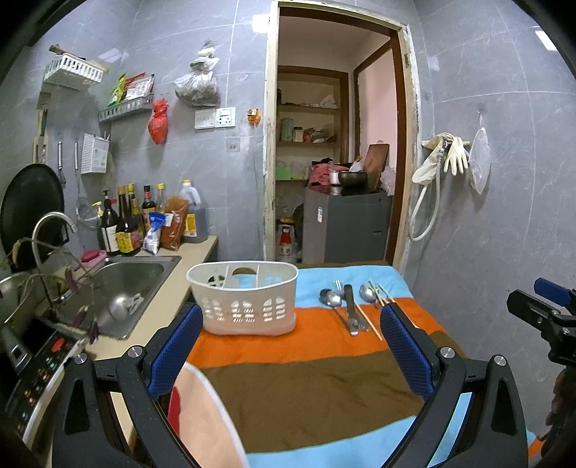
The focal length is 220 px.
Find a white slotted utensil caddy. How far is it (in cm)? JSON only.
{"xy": [247, 301], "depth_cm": 34.5}
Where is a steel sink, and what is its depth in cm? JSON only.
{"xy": [122, 284], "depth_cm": 65.7}
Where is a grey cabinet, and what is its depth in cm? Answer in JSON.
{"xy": [346, 227], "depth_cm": 140.3}
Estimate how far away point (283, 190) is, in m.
2.15
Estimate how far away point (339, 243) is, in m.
1.44
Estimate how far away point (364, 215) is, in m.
1.41
